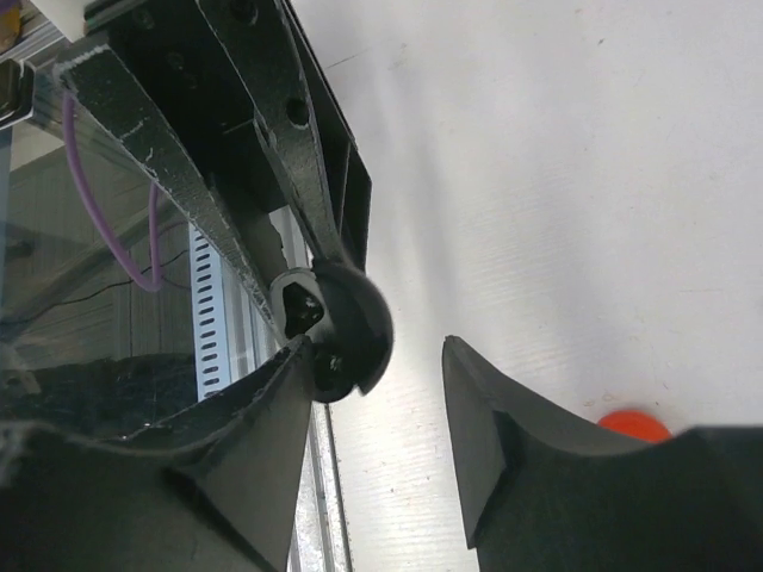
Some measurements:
The remaining forward travel before the fingers are even with the red disc is 3cm.
The sideways correction needed to align the end effector with the red disc is 15cm right.
